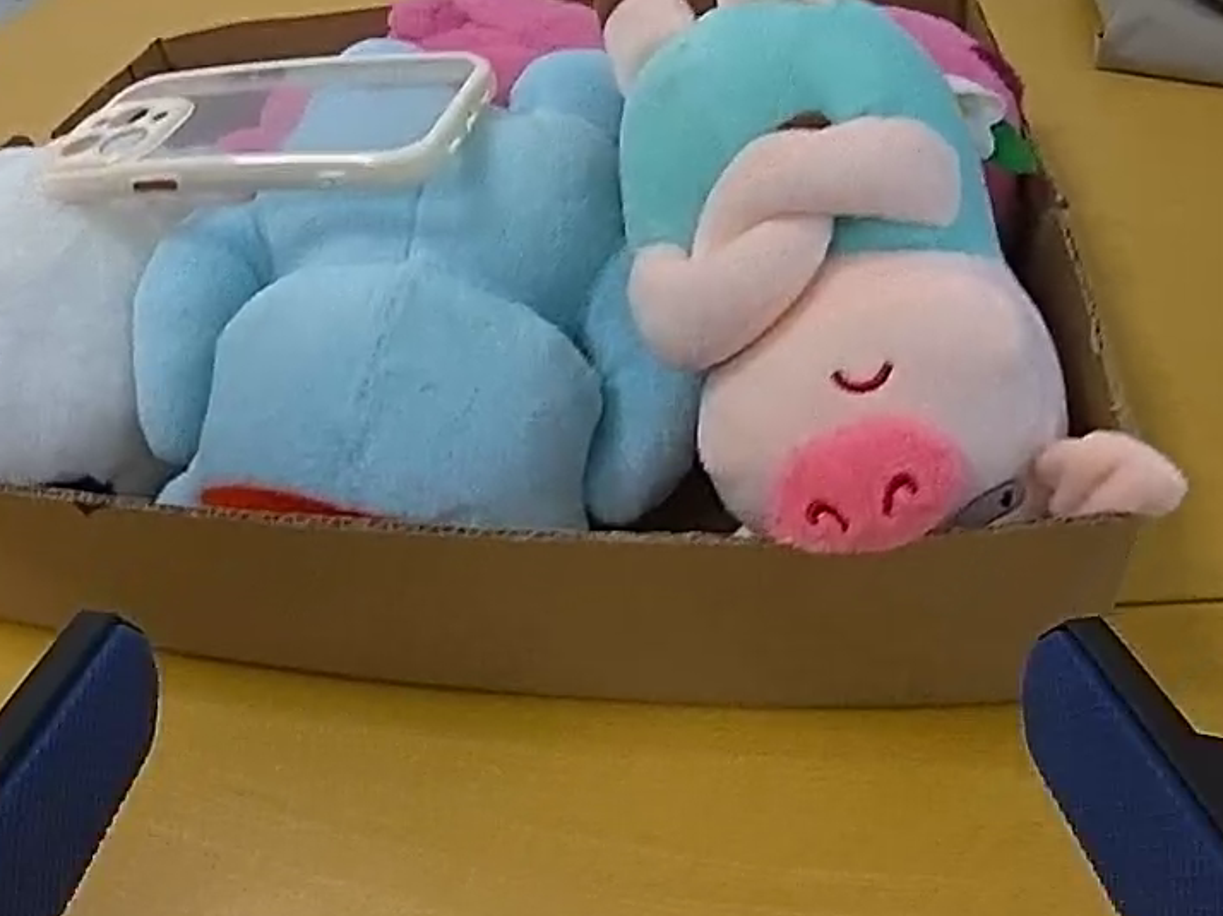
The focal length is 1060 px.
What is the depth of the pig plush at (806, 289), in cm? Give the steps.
Physical span: about 9.6 cm
Edges: (677, 365), (983, 186)
Span in the image = sqrt((983 - 677)^2 + (365 - 186)^2) = 355 px
Distance from the camera = focal length * physical span / span in the image = 1060 * 9.6 / 355 = 28.7 cm
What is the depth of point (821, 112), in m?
0.269
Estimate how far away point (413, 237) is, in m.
0.314
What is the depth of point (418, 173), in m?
0.315
